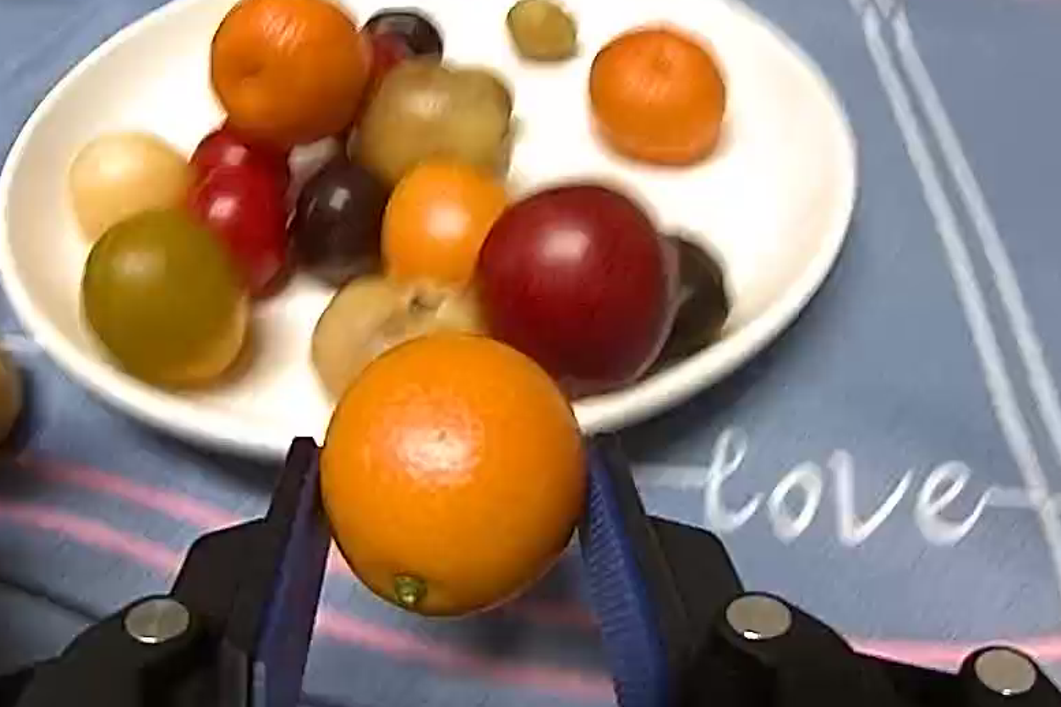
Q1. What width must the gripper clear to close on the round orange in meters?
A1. ~0.034 m

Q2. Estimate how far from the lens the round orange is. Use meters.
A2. ~0.099 m

